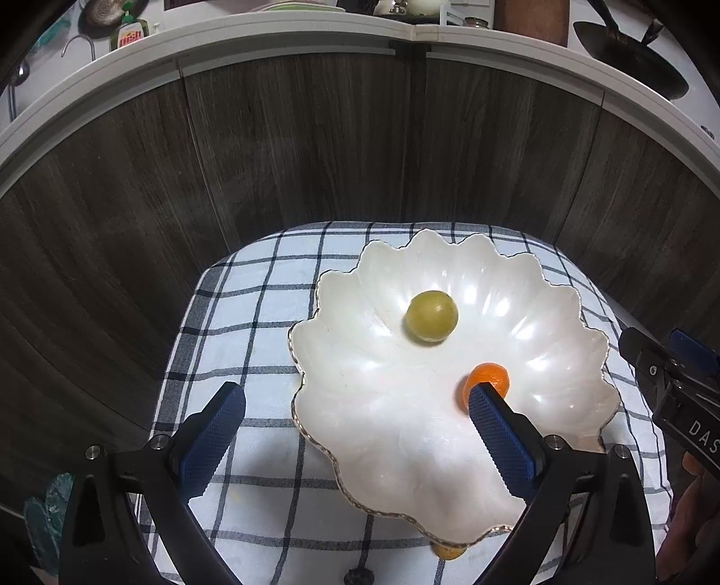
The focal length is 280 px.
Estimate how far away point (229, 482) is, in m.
0.18
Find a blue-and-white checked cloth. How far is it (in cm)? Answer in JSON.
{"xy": [273, 510], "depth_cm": 16.7}
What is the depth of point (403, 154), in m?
0.58
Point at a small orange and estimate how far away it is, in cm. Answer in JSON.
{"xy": [491, 372], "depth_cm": 19.4}
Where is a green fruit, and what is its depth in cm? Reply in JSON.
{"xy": [431, 317], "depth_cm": 23.8}
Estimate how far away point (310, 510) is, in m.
0.17
